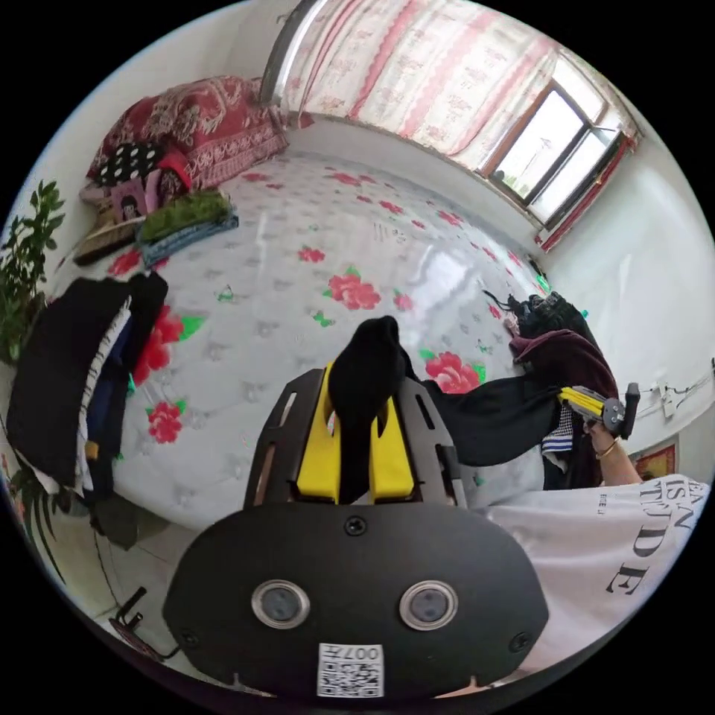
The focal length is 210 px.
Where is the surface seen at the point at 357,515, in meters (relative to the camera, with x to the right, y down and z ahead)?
(-0.001, 0.041, 0.048)

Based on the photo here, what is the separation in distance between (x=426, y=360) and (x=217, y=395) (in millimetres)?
426

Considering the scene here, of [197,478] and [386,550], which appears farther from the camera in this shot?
[197,478]

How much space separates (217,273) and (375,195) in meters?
0.909

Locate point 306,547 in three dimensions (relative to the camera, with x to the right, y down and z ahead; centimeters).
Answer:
(-1.4, 4.7, 4.0)

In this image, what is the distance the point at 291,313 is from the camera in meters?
0.412

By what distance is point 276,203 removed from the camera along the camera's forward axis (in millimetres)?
597

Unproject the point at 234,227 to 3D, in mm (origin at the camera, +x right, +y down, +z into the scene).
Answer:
(-374, -397, 478)

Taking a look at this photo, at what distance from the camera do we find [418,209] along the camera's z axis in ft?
3.182

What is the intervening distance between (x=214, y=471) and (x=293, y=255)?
0.510 meters

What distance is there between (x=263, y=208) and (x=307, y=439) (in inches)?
31.56

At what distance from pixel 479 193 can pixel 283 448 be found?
1944mm

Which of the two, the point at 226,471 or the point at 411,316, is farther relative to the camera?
the point at 411,316

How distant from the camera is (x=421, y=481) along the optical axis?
62mm

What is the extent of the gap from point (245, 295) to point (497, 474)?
0.692 metres

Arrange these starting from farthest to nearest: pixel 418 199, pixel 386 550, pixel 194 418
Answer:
pixel 418 199, pixel 194 418, pixel 386 550

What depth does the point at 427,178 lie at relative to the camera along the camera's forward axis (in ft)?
3.692

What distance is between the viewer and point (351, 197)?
0.782 meters

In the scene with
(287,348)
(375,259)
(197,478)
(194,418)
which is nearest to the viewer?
(197,478)

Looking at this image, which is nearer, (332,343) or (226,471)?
(226,471)

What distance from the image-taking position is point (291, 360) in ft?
1.210

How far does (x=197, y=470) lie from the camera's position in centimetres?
23.3

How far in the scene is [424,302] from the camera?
56.8 cm
